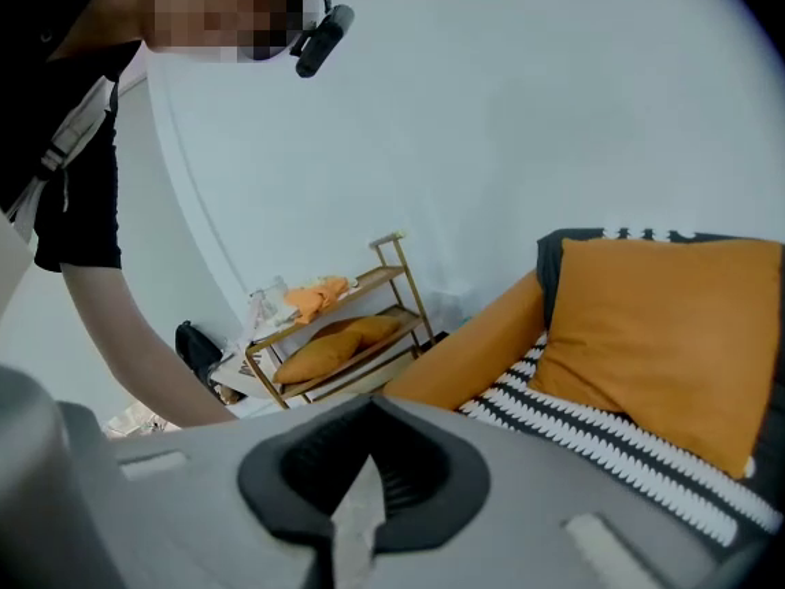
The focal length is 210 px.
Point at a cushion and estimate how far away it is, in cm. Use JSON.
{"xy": [326, 354], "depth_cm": 67.3}
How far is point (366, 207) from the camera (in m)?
1.004
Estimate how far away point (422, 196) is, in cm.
100.6
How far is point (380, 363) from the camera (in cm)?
112.6
